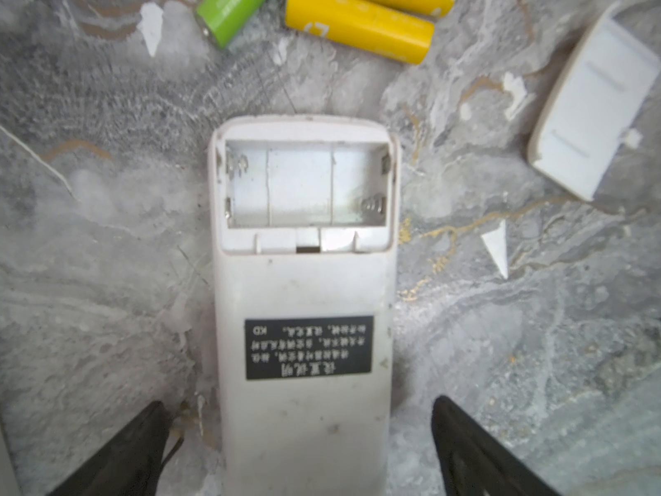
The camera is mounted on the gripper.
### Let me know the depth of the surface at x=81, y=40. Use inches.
About 2.9 in.

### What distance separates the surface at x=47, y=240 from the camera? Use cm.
About 7.6 cm.

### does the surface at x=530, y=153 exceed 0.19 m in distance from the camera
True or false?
False.

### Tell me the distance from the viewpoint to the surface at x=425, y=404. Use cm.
About 11.1 cm.

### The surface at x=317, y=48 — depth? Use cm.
About 8.9 cm.

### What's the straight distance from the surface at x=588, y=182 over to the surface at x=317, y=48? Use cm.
About 10.5 cm.

